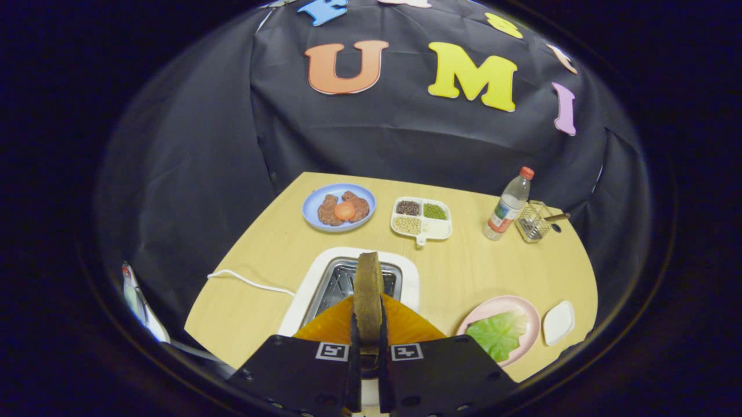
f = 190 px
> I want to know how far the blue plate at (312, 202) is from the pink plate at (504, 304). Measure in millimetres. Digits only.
571
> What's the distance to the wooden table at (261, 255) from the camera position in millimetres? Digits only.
375
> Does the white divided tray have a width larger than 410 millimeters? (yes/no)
No.
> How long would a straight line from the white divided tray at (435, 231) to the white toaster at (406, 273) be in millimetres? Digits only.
291
